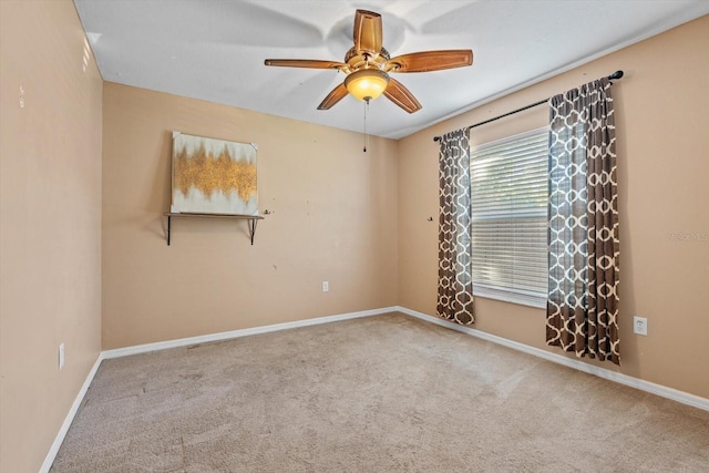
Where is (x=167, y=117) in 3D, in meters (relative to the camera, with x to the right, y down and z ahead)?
(-1.82, -1.15, 3.12)

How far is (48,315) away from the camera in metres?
1.54

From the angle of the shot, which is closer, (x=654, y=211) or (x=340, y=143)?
(x=654, y=211)

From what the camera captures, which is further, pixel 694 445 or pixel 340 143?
pixel 340 143

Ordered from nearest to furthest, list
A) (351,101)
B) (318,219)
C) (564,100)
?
(564,100)
(351,101)
(318,219)

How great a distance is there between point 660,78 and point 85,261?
13.8 feet

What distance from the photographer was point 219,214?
321cm

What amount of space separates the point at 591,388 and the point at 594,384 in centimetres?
8

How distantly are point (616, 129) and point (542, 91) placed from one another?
750mm

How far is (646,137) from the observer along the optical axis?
2.24 metres

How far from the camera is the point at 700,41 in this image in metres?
2.02

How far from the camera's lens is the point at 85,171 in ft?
7.45

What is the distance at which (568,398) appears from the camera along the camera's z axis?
2119mm

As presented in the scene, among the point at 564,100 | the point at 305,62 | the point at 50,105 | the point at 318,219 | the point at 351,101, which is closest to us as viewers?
the point at 50,105

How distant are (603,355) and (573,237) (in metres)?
0.89

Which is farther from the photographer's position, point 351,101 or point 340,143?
point 340,143

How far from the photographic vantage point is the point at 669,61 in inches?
84.6

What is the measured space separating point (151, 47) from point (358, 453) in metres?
3.00

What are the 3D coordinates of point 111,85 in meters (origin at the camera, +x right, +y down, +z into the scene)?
(-2.18, -1.35, 2.87)

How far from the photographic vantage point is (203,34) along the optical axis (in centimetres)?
222

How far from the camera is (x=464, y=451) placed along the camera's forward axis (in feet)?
5.25

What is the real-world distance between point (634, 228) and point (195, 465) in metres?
3.07

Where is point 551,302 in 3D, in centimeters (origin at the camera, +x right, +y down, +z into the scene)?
(166, 56, 270)
